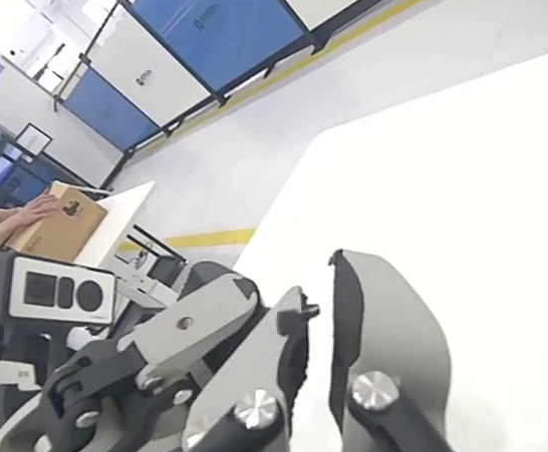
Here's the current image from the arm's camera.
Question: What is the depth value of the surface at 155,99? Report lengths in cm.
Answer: Estimated at 449.9 centimetres.

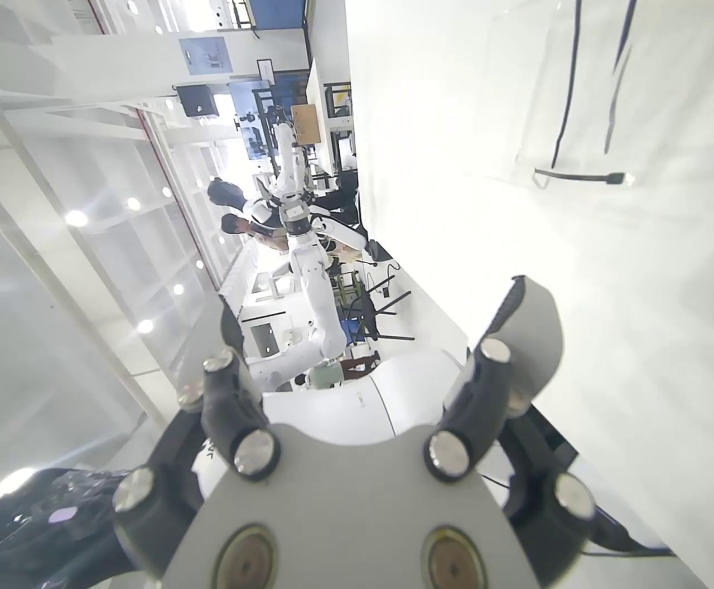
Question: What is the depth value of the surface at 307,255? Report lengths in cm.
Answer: Estimated at 65.2 centimetres.

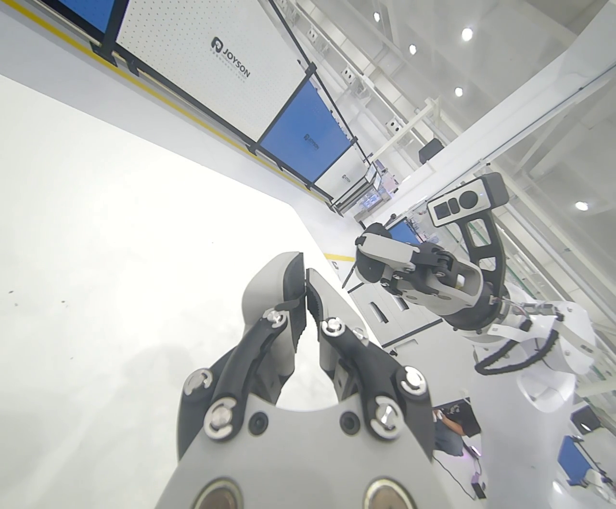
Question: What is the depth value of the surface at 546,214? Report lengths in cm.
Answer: Estimated at 344.1 centimetres.

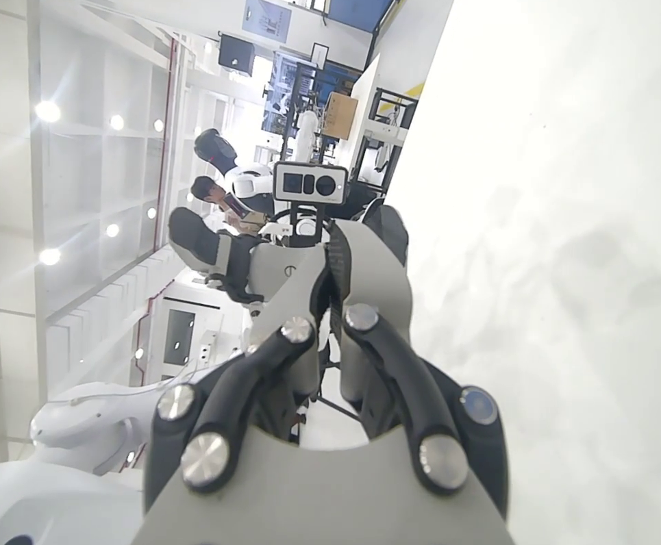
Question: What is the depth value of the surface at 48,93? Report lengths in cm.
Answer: Estimated at 310.6 centimetres.

